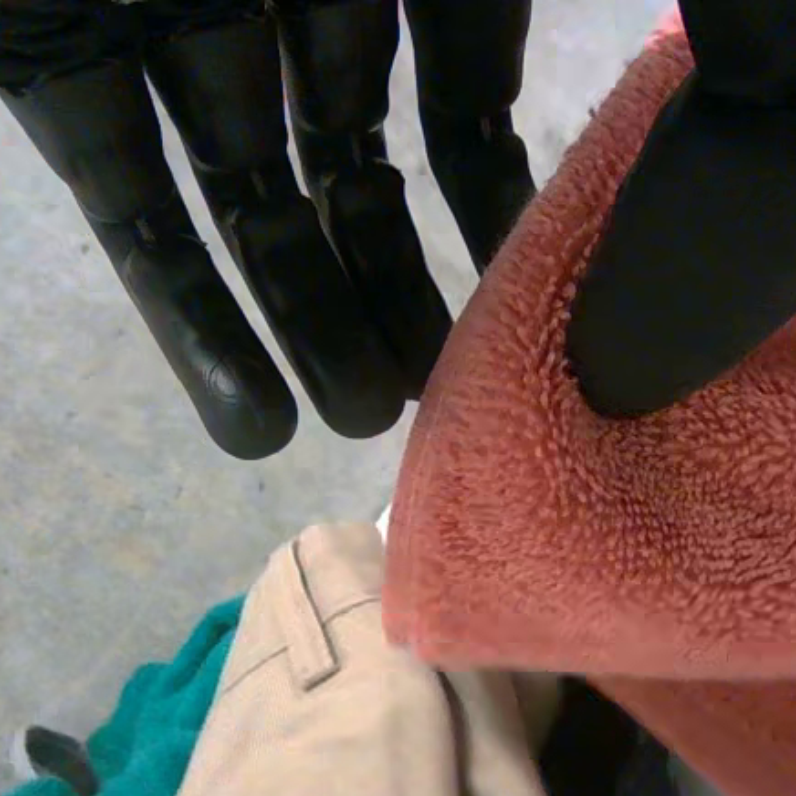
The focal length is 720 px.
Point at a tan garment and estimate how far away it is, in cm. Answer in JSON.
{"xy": [344, 758], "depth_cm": 19.1}
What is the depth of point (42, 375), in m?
0.541
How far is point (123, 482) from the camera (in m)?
0.564
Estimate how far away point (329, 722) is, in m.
0.203
